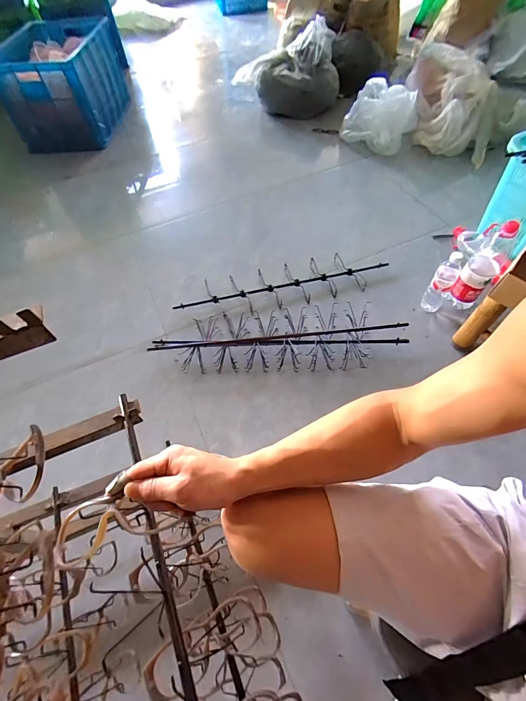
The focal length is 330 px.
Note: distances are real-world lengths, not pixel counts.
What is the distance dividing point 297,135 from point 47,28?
5.065ft

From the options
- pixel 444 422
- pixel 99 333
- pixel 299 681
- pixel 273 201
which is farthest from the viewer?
pixel 273 201

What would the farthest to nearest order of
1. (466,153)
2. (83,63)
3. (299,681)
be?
(466,153)
(83,63)
(299,681)

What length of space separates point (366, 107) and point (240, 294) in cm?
106.5

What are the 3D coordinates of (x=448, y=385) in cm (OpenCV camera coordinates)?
(17.1, 3.2, 30.5)

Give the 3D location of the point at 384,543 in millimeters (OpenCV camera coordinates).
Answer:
(127, 202, 346)

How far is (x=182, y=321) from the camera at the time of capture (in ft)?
3.334

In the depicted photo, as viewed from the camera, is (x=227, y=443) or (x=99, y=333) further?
(x=99, y=333)

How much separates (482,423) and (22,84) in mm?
1999

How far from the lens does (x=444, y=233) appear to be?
1.192 m

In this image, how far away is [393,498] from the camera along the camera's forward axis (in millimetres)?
384

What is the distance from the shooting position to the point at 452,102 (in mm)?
1486

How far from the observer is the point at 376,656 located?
61.7cm

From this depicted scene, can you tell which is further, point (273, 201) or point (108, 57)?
point (108, 57)

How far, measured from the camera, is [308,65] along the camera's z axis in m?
1.424

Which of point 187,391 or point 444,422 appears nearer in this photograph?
point 444,422

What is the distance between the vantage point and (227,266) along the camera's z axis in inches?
44.04

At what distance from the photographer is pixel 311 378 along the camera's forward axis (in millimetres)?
907

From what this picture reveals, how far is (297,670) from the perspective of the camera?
592 mm

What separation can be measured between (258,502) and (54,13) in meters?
2.857

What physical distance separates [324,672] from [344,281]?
0.933 metres

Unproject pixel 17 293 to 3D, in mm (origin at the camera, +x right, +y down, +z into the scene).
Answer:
(-776, -180, 1046)

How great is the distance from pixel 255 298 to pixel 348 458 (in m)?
0.742
